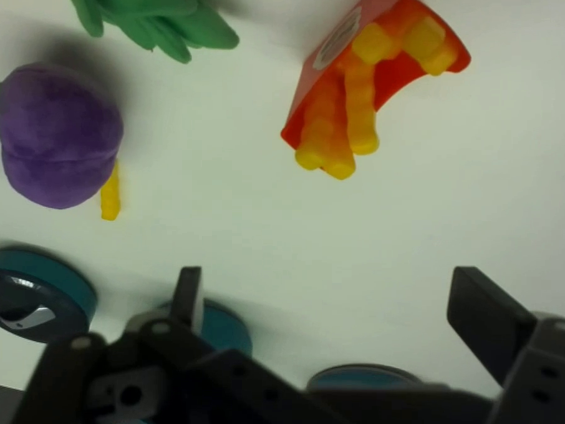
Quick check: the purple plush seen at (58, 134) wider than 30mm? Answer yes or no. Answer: yes
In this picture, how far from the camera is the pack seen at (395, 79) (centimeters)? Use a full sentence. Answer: The depth of the pack seen at (395, 79) is 19.0cm.
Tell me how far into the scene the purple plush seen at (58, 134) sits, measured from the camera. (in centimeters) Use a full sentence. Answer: The range from the camera to the purple plush seen at (58, 134) is 23.6cm.
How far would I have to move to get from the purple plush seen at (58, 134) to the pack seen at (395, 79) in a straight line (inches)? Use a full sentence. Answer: The segment joining the purple plush seen at (58, 134) and the pack seen at (395, 79) has a length of 6.5in.
